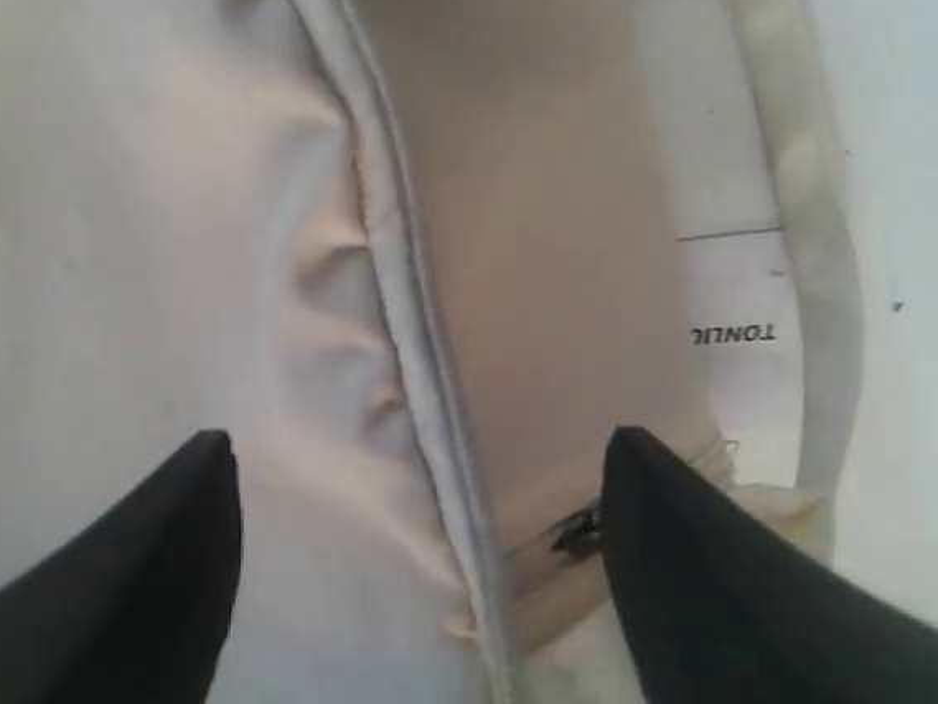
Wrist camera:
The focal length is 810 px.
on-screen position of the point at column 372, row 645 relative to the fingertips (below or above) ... Below.
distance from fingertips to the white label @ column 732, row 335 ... 19 centimeters.
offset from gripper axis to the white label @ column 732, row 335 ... 11 centimeters to the right, 5 centimeters down.
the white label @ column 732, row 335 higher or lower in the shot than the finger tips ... Higher.
